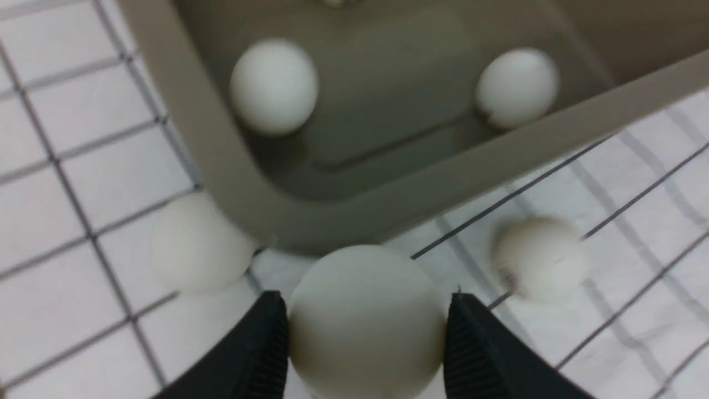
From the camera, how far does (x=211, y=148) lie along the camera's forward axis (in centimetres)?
14.4

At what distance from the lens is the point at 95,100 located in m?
0.239

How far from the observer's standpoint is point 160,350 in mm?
202

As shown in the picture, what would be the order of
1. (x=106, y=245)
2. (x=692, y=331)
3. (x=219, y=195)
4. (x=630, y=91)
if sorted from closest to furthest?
1. (x=219, y=195)
2. (x=630, y=91)
3. (x=106, y=245)
4. (x=692, y=331)

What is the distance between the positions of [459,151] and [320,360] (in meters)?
0.186

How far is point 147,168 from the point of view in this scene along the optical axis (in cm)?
23.1

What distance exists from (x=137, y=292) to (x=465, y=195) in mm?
142

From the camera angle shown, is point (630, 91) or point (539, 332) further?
point (539, 332)

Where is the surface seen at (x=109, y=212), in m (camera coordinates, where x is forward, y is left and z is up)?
(0.219, 0.108, -0.003)

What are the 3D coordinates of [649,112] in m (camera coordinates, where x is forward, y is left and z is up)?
(0.187, -0.108, 0.035)

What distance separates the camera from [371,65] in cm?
28.7

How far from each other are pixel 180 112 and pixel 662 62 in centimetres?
28.9

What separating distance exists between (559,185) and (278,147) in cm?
15.8

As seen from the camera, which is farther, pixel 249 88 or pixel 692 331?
pixel 692 331

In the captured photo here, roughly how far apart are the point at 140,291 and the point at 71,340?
0.030 meters

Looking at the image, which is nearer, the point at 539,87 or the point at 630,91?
the point at 630,91

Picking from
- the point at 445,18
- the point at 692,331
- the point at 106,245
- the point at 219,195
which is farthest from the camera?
the point at 445,18

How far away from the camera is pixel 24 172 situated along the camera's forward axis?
0.715ft

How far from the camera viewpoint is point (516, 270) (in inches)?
9.16

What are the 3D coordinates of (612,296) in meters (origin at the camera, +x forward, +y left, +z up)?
(0.261, -0.132, -0.047)

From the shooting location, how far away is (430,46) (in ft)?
0.997

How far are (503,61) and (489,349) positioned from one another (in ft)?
0.680

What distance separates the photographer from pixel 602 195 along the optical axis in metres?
0.288
